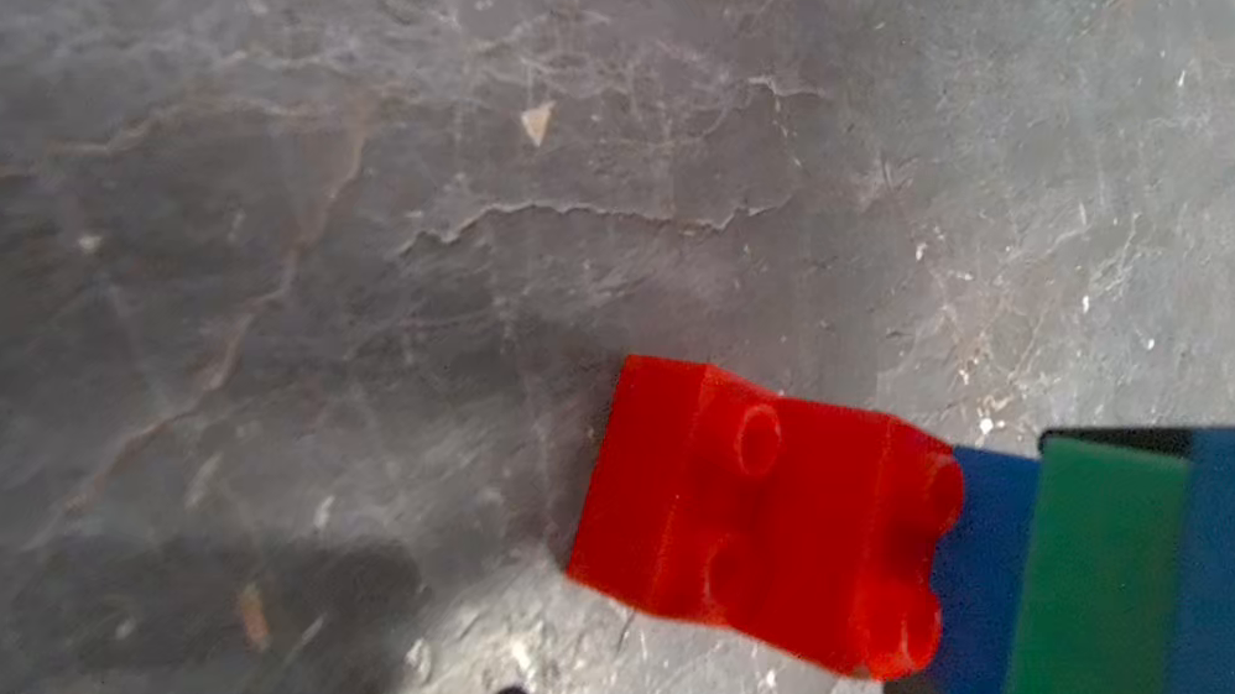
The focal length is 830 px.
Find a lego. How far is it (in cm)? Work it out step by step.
Position in the image: (766, 525)
Edge pixels: (594, 469), (932, 564)
Apparent size = √((932 - 594)² + (564 - 469)²) = 351 px
Actual size ≈ 5.0 cm
Depth = focal length × actual size / apparent size = 830 × 5.0 / 351 = 11.8 cm
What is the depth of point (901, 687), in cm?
9.3
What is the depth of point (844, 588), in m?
0.11
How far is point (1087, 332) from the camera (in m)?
0.24
